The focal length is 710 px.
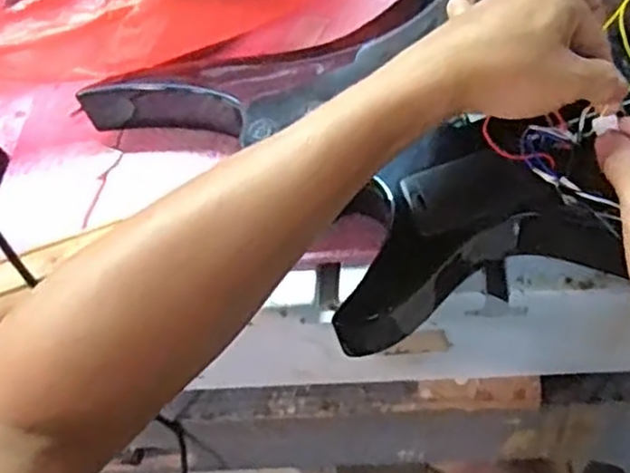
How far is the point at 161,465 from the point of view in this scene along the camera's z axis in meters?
0.694

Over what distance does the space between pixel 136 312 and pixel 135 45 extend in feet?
0.822

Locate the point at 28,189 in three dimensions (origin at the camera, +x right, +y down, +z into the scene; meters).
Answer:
(-0.193, -0.035, 0.517)

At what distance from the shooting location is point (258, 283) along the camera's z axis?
0.337 meters

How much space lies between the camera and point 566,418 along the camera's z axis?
1.856ft

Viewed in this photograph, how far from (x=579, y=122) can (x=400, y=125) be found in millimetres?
141

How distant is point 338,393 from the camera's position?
577 millimetres

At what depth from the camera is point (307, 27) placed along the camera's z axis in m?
0.561

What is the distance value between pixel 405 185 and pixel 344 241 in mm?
71

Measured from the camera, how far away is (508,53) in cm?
33.0

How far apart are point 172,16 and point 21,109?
0.164 meters

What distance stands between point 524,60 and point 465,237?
102 mm

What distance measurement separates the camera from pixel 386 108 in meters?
0.319

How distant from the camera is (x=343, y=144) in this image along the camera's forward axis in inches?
12.54

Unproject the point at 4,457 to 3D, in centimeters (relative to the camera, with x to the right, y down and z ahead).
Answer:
(-11.0, 7.8, 28.6)

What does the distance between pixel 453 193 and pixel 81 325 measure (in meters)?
0.203

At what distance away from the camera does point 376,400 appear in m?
0.564

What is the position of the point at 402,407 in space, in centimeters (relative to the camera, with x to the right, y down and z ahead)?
(6.9, 12.8, 55.7)
